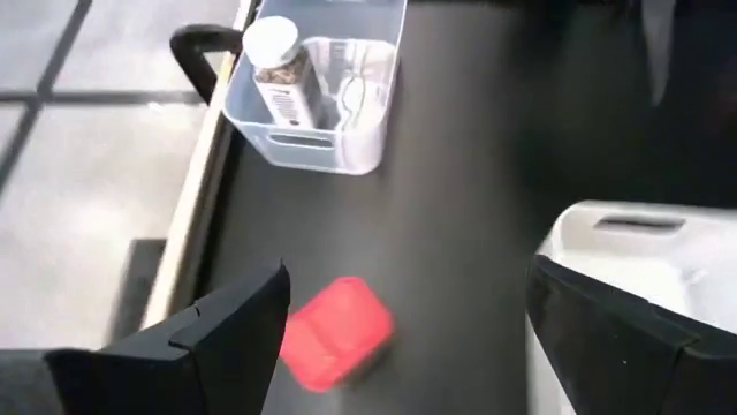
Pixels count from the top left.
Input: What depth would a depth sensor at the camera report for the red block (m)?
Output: 0.261 m
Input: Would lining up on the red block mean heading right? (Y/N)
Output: N
